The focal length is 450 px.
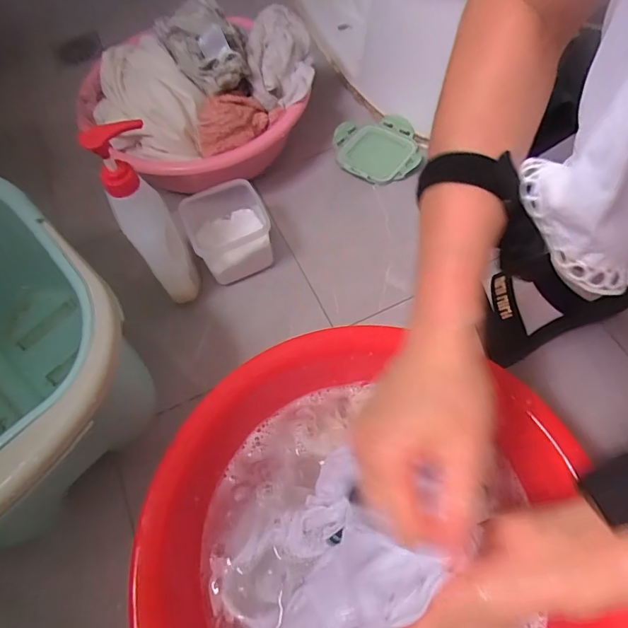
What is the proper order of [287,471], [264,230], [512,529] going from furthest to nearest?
[264,230] → [287,471] → [512,529]

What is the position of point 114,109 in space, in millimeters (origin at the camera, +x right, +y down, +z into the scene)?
(-259, -266, 587)

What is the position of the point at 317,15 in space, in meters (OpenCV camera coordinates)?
(0.007, -0.534, 0.810)

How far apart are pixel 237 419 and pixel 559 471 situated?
0.957ft

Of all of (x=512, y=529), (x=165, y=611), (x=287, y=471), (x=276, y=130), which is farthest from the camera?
(x=276, y=130)

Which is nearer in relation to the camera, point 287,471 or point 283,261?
point 287,471

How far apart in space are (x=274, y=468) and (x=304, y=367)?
0.344 feet

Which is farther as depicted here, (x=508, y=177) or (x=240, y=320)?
(x=240, y=320)

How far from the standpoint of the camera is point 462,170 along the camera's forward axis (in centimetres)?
29.4

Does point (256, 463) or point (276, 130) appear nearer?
point (256, 463)

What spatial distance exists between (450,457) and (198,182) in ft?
1.836

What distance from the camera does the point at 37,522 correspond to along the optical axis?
45.2 centimetres

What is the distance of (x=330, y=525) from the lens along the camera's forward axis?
0.407 m

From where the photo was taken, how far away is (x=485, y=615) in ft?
0.876

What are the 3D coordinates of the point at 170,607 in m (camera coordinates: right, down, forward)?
(-0.119, 0.245, 0.376)

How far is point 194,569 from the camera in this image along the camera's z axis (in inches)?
15.84

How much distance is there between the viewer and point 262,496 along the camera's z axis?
438 millimetres

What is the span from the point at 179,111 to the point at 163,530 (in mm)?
486

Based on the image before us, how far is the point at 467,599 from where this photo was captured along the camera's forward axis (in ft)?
0.888

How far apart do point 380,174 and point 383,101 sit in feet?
0.579

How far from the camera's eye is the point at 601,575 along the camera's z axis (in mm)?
254

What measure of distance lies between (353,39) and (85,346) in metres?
0.769

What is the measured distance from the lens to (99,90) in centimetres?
62.5
